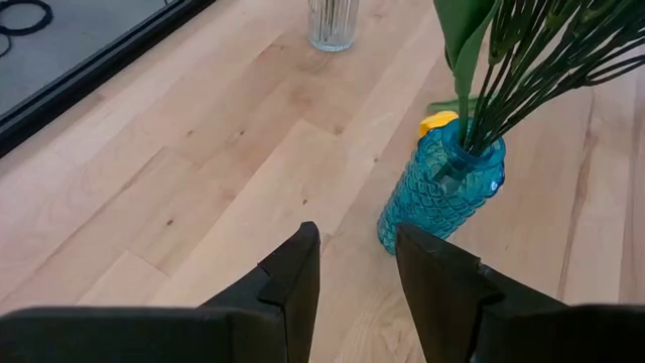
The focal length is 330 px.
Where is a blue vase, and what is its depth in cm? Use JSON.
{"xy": [442, 192], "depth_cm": 19.4}
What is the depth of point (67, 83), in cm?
33.7
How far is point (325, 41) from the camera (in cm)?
40.0
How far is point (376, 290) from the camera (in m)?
0.267
